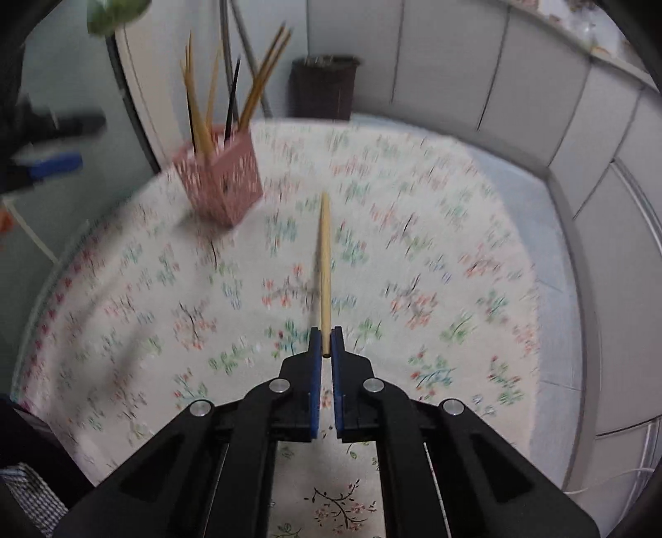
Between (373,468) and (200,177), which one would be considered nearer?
(373,468)

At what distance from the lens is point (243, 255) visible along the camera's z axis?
27.0 centimetres

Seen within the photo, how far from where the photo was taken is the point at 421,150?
0.36 meters

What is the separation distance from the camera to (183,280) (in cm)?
25.2

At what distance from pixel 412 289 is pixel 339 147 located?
255 millimetres

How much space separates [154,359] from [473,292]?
0.34 metres

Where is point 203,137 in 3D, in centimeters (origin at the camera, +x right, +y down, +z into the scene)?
(-14.5, -16.2, 24.6)

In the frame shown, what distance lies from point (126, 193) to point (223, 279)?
325mm

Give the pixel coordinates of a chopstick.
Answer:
[325, 265]

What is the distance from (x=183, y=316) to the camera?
0.751 ft

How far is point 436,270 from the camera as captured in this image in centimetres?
25.2

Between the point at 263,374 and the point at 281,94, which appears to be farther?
the point at 281,94

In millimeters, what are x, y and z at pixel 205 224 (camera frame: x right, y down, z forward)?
(-153, -63, 295)

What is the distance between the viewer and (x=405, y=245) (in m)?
0.27

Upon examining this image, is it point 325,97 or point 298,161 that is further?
point 325,97

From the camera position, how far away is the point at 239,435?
4.9 cm

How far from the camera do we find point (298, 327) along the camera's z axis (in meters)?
0.23

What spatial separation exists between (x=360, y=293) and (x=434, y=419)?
0.18 metres
